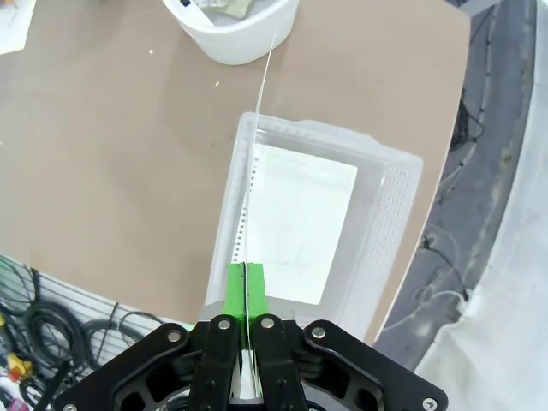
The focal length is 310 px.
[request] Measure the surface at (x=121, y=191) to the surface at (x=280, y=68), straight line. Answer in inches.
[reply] 10.9 in.
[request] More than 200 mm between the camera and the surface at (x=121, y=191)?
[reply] Yep.
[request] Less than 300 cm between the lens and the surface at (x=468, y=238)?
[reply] Yep.
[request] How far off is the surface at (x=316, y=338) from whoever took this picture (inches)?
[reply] 3.9 in.
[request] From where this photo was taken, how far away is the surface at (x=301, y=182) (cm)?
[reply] 40.8 cm.
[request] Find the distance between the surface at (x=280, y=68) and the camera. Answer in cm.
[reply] 37.5 cm.
